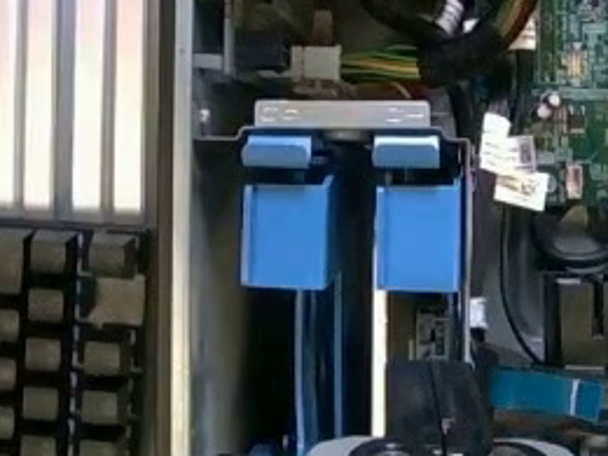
Question: What's the front-to-back distance from the spot at pixel (281, 129) to the spot at pixel (87, 141), relative to the camera (metres)?
Answer: 0.173

Question: Say whether the spot at pixel (546, 213) is located less than 0.7 metres from the camera that shot this. Write 1 for yes and 0 for no.
Answer: 1

Question: Along the viewing direction, how far away is the spot at pixel (377, 8) (metres)?
Answer: 0.323

